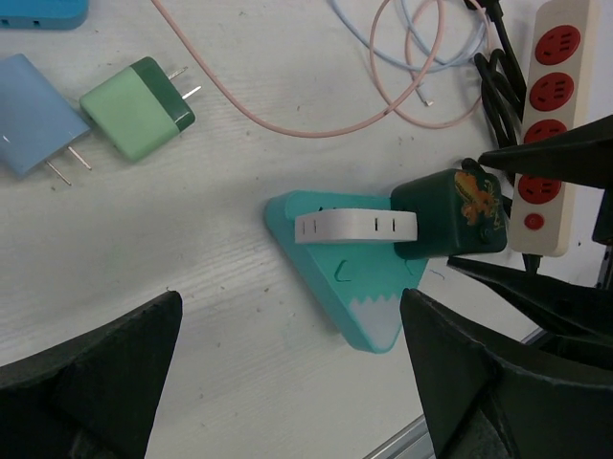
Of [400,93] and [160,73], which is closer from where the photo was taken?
[160,73]

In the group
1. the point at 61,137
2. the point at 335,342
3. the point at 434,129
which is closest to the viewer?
the point at 61,137

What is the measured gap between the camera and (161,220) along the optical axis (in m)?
0.231

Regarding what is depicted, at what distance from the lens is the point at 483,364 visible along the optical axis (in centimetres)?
8.0

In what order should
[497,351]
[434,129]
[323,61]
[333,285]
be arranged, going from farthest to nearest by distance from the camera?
[434,129] > [323,61] > [333,285] > [497,351]

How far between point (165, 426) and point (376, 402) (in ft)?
0.606

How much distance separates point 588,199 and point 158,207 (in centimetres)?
54.3

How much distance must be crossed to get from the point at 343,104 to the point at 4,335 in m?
0.261

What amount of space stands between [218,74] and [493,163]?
0.194 m

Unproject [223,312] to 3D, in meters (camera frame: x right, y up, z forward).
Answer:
(-0.061, -0.055, 0.257)

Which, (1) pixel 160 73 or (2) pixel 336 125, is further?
(2) pixel 336 125

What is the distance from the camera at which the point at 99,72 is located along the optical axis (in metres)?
0.207

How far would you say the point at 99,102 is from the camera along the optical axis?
18.6 cm

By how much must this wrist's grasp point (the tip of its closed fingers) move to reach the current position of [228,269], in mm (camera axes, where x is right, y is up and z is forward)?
(-50, -1, 108)

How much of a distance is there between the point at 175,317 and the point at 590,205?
570 millimetres

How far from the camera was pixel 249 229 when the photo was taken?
0.261 meters

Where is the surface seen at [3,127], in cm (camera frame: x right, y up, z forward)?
(-14.0, 4.8, 16.7)

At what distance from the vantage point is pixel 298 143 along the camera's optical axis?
27.4 cm

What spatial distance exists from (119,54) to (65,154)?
0.211 ft

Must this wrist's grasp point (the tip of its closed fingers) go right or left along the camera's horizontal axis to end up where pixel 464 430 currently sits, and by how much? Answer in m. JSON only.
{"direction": "right", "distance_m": 0.045}

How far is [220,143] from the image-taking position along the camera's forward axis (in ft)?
0.804

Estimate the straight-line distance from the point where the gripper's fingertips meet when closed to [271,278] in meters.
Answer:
0.127

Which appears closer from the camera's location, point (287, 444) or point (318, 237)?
point (318, 237)

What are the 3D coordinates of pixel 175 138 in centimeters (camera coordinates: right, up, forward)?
(-8.5, 5.9, 23.1)

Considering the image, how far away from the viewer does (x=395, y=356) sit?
0.345 meters

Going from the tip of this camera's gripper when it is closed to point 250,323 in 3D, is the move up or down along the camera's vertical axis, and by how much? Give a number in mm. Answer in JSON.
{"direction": "down", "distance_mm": 41}

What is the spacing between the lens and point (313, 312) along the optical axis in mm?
294
